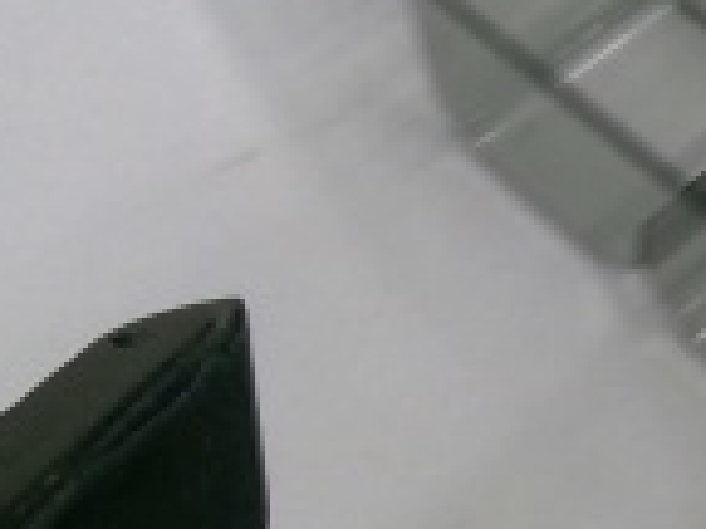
- Say which is nearer to the lens: the spot at <654, 311> or the spot at <527, 36>.
- the spot at <654, 311>
- Which one is deeper in the image, the spot at <311, 467> or the spot at <144, 164>?
- the spot at <144, 164>
- The spot at <115, 36> or the spot at <350, 330>: which one is farther away from the camera?
- the spot at <115, 36>
- Could you estimate how far the spot at <56, 222> is from the camera?
- 9.2 in
- Any idea how far the spot at <527, 36> is from the spot at <56, 222>?
- 4.0 in
